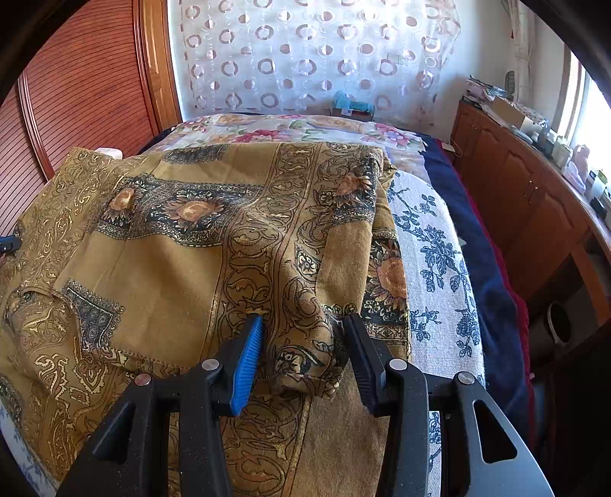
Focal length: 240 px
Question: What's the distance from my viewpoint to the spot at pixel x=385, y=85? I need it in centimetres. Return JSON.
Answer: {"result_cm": 132.0}

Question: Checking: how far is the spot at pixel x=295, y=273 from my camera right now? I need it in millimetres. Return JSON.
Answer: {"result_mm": 125}

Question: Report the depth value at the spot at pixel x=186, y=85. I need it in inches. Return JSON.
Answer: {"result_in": 57.9}

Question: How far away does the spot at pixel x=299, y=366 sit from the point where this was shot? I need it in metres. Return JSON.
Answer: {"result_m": 0.099}

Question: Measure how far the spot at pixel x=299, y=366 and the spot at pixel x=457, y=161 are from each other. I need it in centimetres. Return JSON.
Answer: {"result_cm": 195.5}

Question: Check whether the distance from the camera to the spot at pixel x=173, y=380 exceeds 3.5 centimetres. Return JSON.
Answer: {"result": true}

